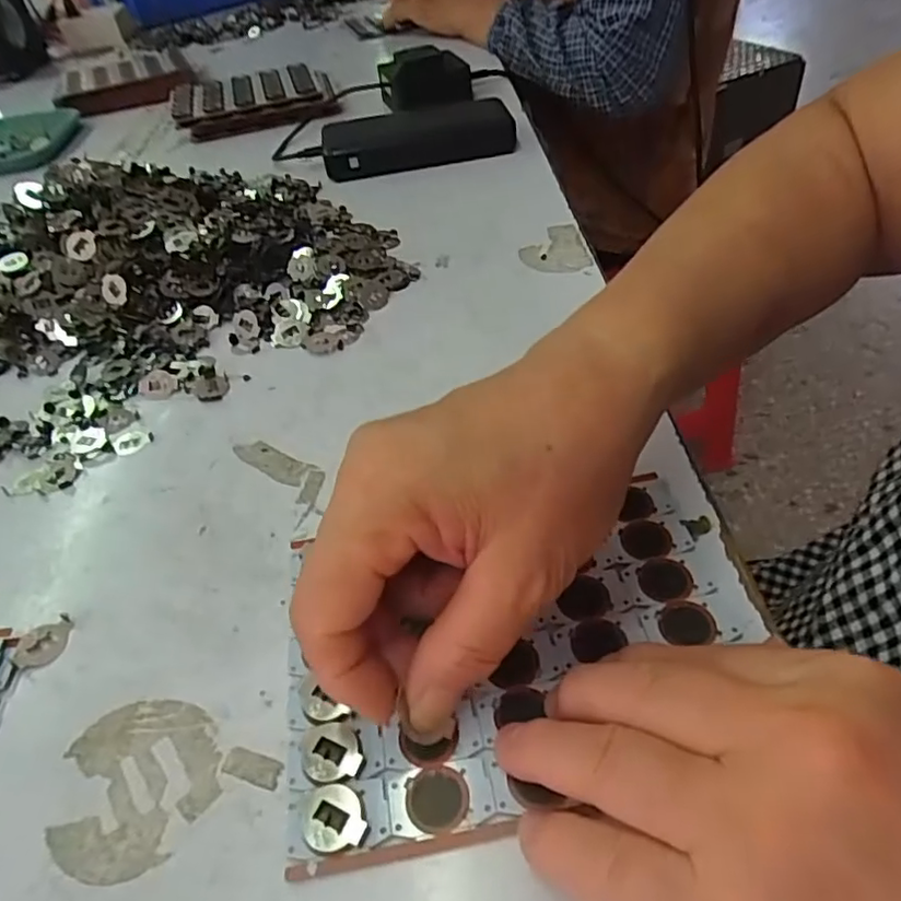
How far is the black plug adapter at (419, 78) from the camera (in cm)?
61.0
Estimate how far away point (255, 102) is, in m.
0.630
